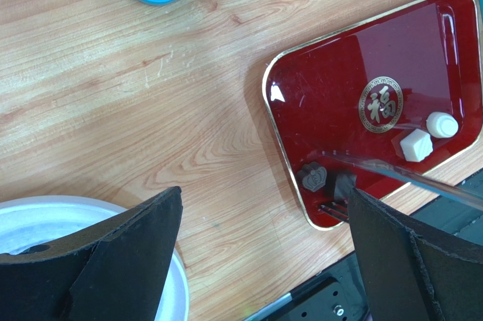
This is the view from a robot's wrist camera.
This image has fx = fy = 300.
the red tray seen at x=406, y=51 left-right relation to gripper - right
the white cube seen at x=417, y=142 offset from gripper (L/R) - right: 15 cm
approach-axis distance from fingertips to the white cube seen at x=417, y=142 - 13 cm
distance from fingertips to the white plate seen at x=25, y=222 - 16 cm
fingertip approach distance the red tray seen at x=406, y=51 - 19 cm
